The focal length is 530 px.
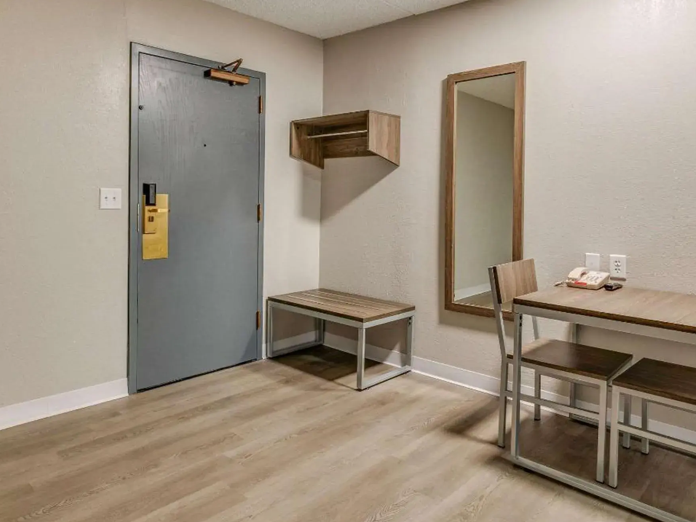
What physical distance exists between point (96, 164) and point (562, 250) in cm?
261

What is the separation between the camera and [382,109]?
3.71m

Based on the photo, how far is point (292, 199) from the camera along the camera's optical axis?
3.98 m

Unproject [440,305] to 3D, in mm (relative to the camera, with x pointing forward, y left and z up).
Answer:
(3553, -592, -275)

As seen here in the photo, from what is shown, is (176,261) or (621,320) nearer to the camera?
(621,320)

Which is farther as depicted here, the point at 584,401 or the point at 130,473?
the point at 584,401

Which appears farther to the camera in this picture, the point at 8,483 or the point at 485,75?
the point at 485,75

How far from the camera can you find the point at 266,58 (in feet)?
11.9

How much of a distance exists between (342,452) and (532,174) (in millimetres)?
1826

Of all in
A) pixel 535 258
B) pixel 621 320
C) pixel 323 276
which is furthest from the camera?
pixel 323 276

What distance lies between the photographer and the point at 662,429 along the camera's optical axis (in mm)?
2762

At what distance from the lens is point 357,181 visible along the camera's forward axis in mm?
3911

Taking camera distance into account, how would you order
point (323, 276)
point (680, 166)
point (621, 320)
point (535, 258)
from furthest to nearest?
point (323, 276) → point (535, 258) → point (680, 166) → point (621, 320)

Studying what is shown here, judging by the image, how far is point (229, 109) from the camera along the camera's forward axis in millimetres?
3432

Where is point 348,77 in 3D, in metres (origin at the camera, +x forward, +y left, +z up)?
(3.91, 0.00, 1.39)

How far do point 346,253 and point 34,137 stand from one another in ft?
7.32

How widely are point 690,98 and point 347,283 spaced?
2.40m

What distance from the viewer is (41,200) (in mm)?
2631

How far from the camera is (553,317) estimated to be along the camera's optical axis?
233 cm

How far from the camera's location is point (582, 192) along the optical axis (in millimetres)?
2912

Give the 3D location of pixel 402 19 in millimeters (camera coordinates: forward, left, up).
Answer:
(3549, -370, 1666)

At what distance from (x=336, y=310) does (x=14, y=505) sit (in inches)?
76.3

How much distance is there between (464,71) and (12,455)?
316 cm
